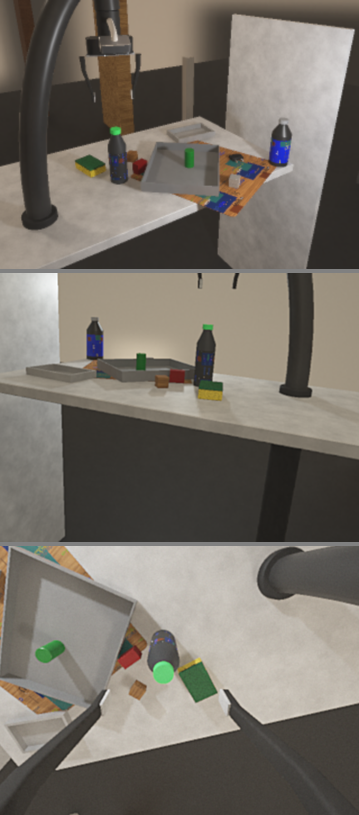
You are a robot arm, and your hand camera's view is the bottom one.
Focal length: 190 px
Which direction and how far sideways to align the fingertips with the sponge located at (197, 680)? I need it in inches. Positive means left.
-2.9
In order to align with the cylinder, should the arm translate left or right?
left
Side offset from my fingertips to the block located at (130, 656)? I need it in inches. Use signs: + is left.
2.9
